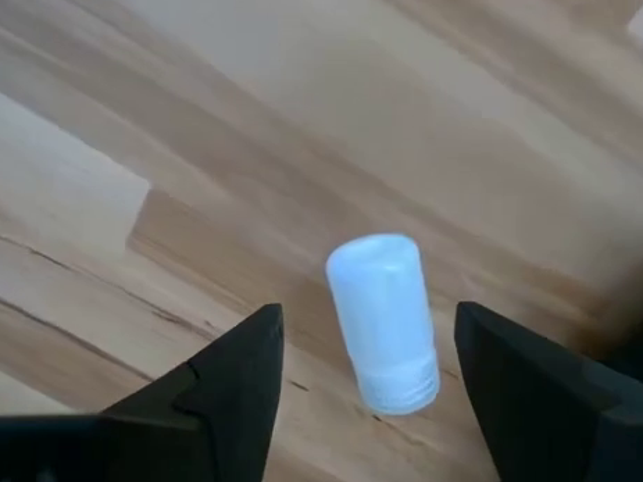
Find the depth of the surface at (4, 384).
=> The camera is 22.9 centimetres from the surface at (4, 384).
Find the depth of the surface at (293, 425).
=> The camera is 21.6 centimetres from the surface at (293, 425).
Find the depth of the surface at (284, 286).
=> The camera is 19.0 centimetres from the surface at (284, 286).
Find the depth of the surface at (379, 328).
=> The camera is 16.0 centimetres from the surface at (379, 328).
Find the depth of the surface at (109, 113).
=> The camera is 17.3 centimetres from the surface at (109, 113).
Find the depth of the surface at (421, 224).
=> The camera is 17.3 centimetres from the surface at (421, 224).
